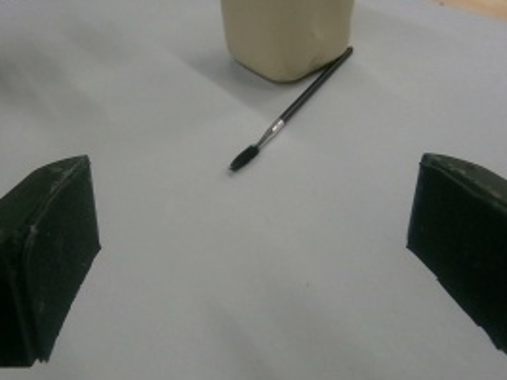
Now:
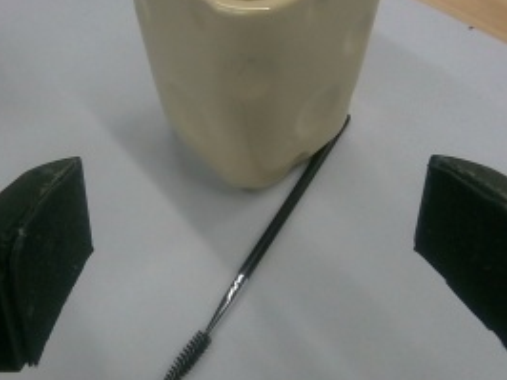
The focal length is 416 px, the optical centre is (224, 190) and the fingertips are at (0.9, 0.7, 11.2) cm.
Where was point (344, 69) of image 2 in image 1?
out of view
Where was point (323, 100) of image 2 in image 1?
[330, 7]
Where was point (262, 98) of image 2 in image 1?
out of view
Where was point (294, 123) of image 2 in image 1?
[311, 22]
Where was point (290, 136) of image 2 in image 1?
[310, 33]
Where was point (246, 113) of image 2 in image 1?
[280, 10]
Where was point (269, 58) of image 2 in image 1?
out of view
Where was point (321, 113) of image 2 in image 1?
[330, 21]
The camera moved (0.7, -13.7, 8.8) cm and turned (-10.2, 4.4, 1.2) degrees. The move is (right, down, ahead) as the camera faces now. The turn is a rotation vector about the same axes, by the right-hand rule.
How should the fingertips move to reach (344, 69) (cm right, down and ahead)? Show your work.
Match in image 1: out of view, so can't triangulate
Estimated depth ~ 17.2 cm
Right of the camera = (x - centre x) * depth / focal length = (344 - 224) * 17.2 / 416 = 5.0 cm
Down from the camera = (y - centre y) * depth / focal length = (69 - 190) * 17.2 / 416 = -5.0 cm
Offset = (right, down, depth) - fingertips = (5.0, -5.0, 17.2) - (0.9, 0.7, 11.2) = (4.1, -5.7, 6.0) cm
Between the fingers? no
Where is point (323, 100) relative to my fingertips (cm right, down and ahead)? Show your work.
Match in image 1: (330, 7)
Lens distortion: small
Without the rotation = (330, 7) rotated by (10.2, -4.4, -1.2) degrees = (301, -88)
Disparity in y = -88 - 100 = -188 px
Pixels from centre = -88 - 190 = -278 px
Depth = (focal length * move down - pixels from centre * move ahead) / disparity = (416 * (-13.7) - (-278) * 8.8) / (-188) = (-5699.2 - (-2446.4)) / (-188) = -3252.8 / (-188) = 17.3 cm
Right of the camera = (x - centre x) * depth / focal length = (323 - 224) * 17.3 / 416 = 4.1 cm
Down from the camera = (y - centre y) * depth / focal length = (100 - 190) * 17.3 / 416 = -3.7 cm
Offset = (right, down, depth) - fingertips = (4.1, -3.7, 17.3) - (0.9, 0.7, 11.2) = (3.2, -4.4, 6.1) cm
Between the fingers? no
